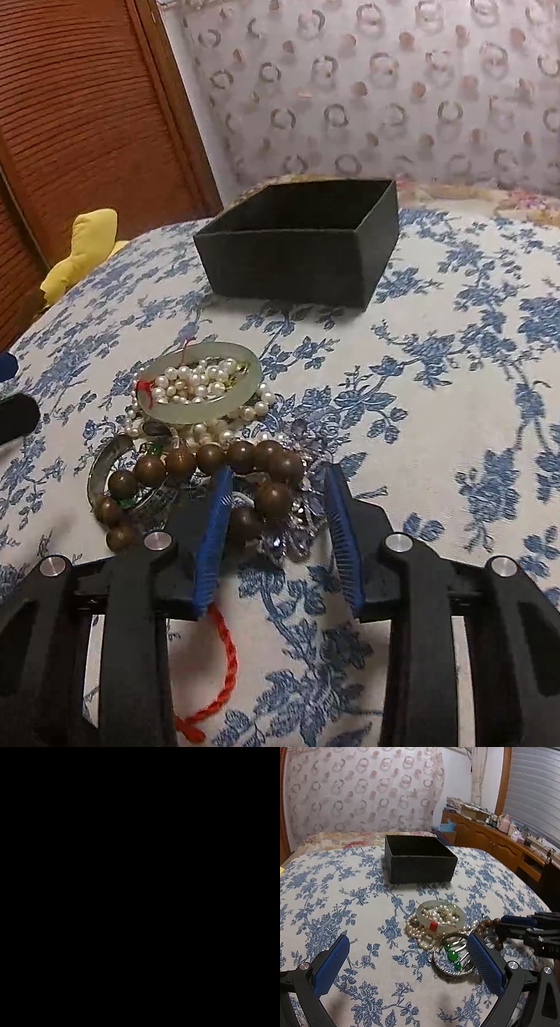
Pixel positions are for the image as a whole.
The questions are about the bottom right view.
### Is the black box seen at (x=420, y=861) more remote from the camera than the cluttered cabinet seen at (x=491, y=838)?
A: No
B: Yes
A: No

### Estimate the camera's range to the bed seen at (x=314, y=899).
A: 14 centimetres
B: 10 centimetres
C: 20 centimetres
C: 20 centimetres

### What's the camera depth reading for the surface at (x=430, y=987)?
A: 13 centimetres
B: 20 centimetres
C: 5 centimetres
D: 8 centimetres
A: 13 centimetres

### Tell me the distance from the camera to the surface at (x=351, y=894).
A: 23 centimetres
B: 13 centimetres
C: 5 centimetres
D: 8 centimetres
A: 23 centimetres

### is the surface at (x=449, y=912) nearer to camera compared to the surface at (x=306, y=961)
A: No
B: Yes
A: No

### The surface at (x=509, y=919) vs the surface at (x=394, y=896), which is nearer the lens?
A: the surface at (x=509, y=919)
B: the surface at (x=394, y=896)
A: the surface at (x=509, y=919)

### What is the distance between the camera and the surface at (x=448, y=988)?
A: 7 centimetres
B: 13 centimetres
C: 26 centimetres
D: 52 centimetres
B: 13 centimetres

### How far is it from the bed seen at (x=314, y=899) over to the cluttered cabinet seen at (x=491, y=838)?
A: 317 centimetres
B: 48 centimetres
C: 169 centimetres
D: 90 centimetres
C: 169 centimetres

